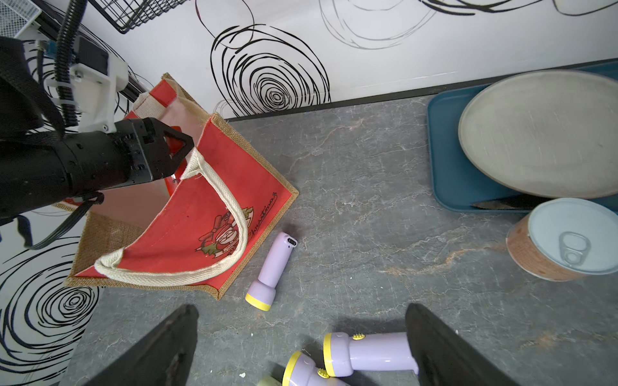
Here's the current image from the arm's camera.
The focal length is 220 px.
- How big is the gap between the gripper tips and the handle near column 242, row 227?
- Approx. 8.3 in.
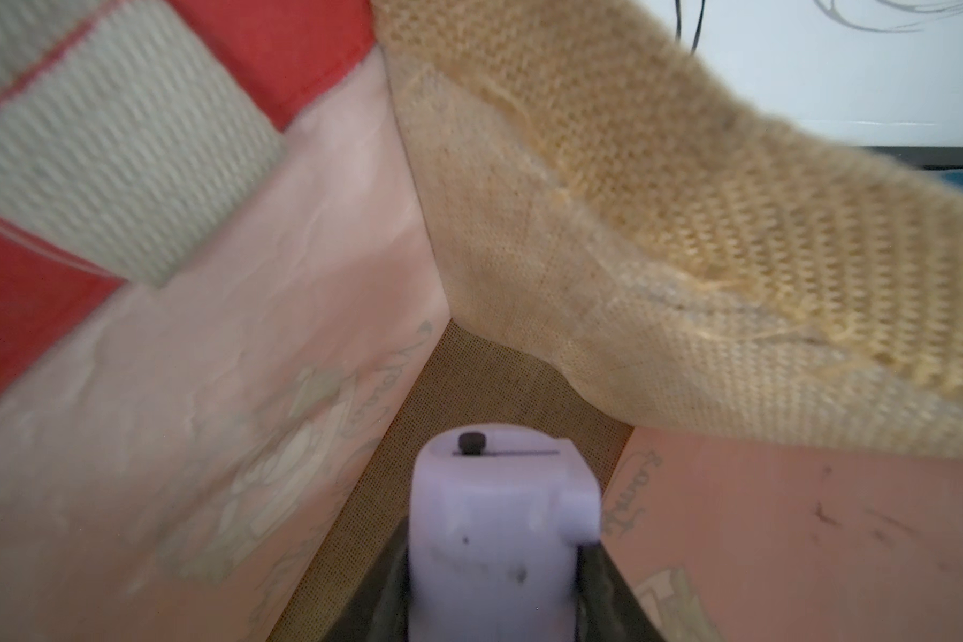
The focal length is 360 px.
- How big is the gap between the gripper tips and the cream handle near column 111, row 161?
- Approx. 4.1 in.
